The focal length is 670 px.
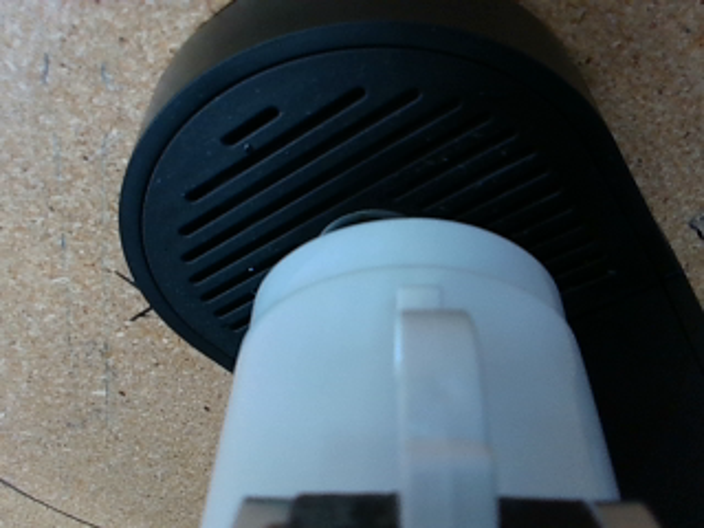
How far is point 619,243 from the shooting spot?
163 millimetres

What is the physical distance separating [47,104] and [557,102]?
12.0cm

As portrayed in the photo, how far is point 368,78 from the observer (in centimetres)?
13.0

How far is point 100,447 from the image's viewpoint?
276mm

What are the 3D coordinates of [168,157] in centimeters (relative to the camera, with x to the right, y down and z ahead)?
(-4.1, -2.2, 14.2)

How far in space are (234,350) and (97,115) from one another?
0.07 m

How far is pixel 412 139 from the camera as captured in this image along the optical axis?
141 millimetres

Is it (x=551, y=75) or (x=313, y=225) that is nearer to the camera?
(x=551, y=75)

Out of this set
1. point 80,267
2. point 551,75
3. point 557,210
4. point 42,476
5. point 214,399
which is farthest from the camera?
point 42,476

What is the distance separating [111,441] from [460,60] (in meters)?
0.22

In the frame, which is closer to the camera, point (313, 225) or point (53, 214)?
point (313, 225)

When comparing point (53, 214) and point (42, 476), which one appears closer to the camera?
point (53, 214)

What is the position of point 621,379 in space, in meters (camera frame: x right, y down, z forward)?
(0.062, 0.028, 0.162)

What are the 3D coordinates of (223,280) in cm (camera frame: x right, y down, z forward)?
(-3.5, 0.4, 16.8)

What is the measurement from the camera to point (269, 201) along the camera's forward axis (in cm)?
15.1

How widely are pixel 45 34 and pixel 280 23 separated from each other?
0.203 ft

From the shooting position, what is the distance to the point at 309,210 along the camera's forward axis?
153 millimetres

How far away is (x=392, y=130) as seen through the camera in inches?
5.47

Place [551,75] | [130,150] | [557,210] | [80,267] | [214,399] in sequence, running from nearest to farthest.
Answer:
[551,75] → [557,210] → [130,150] → [80,267] → [214,399]

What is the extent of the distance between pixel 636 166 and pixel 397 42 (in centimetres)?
9.1

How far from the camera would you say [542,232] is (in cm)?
16.0

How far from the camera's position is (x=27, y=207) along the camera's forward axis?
7.42 inches

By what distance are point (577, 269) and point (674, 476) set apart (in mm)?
52
